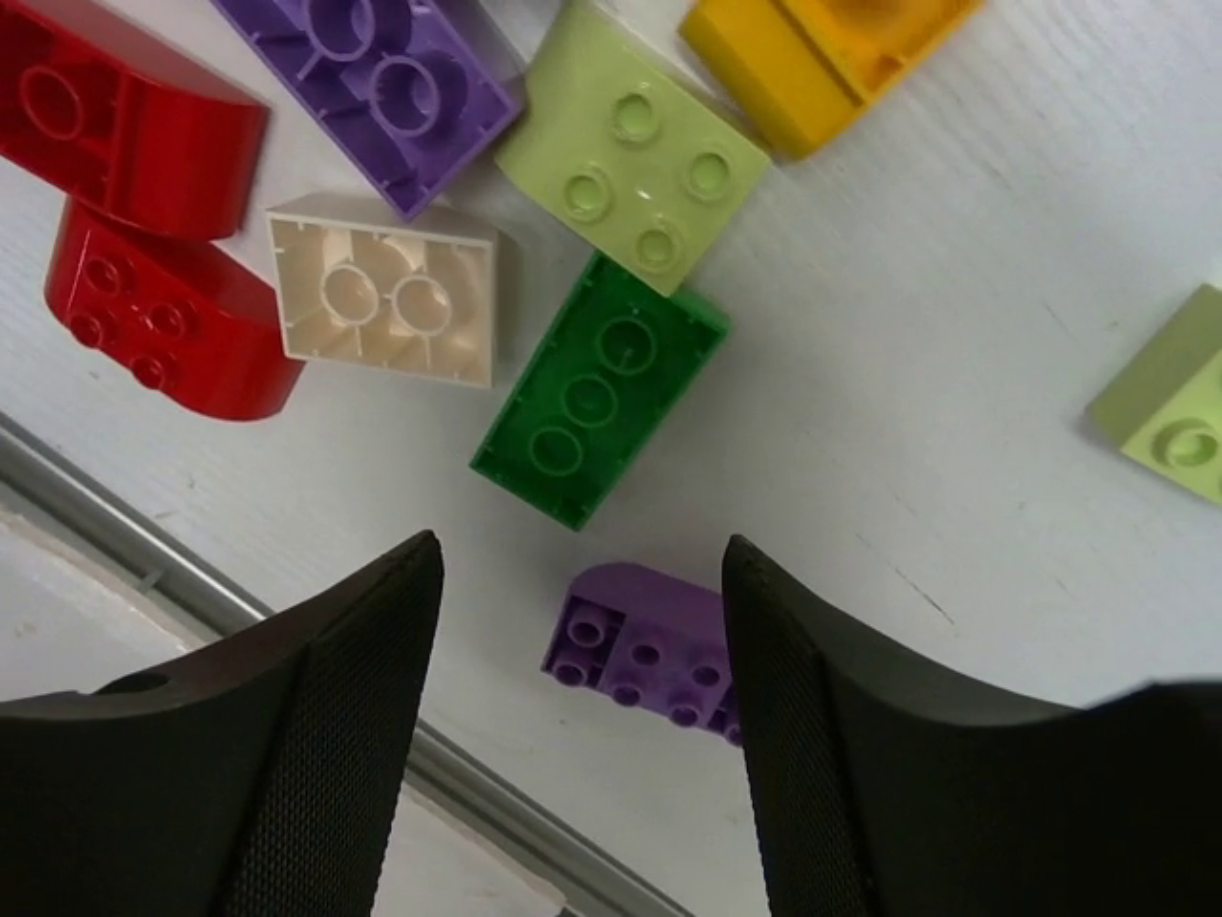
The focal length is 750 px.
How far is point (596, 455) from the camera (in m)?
0.175
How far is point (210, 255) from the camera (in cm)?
17.3
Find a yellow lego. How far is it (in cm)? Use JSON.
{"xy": [804, 65], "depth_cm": 12.0}
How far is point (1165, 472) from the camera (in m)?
0.142
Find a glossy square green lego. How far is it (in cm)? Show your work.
Location: (617, 144)
Opposite edges: (527, 74), (723, 227)
Size in the image = √((723 − 527)² + (227 − 74)²) = 249 px
Real size ≈ 4.5 cm
Depth = focal length × real size ÷ size in the image = 750 × 4.5 ÷ 249 = 13.6 cm
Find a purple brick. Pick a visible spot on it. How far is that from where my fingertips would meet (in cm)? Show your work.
Where the fingertips would meet: at (579, 553), depth ≈ 14.9 cm
Purple brick: at (638, 639), depth ≈ 18.7 cm
Ahead = object depth − fingertip depth = 18.7 − 14.9 = 3.8 cm
Right of the fingertips ≈ 1.3 cm
Down from the fingertips ≈ 2.6 cm
Distance = √(ahead² + right² + down²) = √(3.8² + 1.3² + 2.6²) = 4.8 cm
